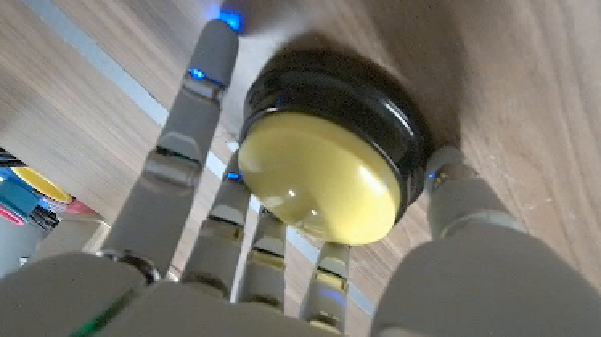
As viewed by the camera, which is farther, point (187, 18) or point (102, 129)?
point (102, 129)

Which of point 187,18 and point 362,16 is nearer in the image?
point 362,16

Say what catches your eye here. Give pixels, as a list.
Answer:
- yellow-topped button (327, 156)

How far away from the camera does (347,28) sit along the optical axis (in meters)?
0.11

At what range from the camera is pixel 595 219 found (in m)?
0.12

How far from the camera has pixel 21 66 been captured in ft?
0.67

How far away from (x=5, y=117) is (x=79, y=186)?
0.208ft

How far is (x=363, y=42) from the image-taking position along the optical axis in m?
0.12

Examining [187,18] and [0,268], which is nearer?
[187,18]

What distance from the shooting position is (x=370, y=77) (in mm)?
118

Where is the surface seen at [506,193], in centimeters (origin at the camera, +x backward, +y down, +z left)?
(-13.2, 0.9, -8.1)

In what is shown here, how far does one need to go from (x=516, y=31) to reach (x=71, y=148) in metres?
0.26

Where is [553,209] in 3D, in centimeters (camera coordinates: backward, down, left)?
(-12.8, 1.5, -9.8)

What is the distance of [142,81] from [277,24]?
0.264 ft

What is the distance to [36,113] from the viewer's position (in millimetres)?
236

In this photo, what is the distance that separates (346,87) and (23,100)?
0.685ft

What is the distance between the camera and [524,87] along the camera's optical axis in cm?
10.3

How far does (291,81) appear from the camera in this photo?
0.12 m
